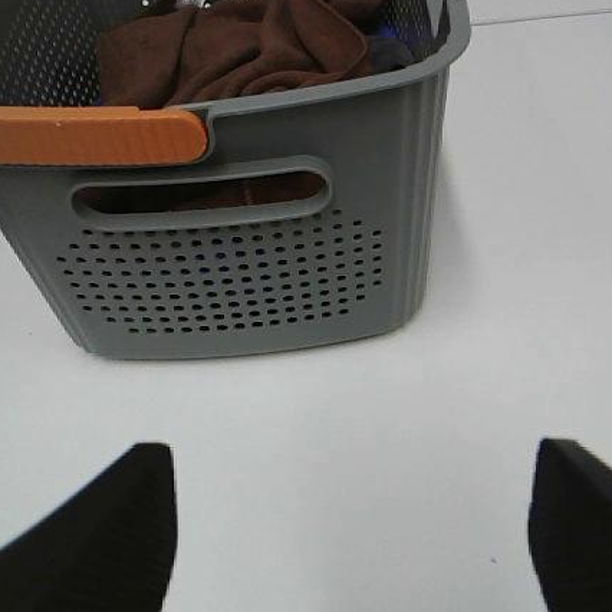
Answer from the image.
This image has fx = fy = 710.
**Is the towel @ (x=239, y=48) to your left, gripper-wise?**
yep

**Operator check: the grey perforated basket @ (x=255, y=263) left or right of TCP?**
Left, that's it.

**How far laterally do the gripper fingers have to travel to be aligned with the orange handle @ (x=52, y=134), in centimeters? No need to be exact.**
Approximately 12 cm to the left.

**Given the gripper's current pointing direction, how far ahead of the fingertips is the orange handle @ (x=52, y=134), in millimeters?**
207 mm.

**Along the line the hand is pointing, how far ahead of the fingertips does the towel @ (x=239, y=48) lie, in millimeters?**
411 mm forward.

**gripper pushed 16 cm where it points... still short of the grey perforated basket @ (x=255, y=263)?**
yep

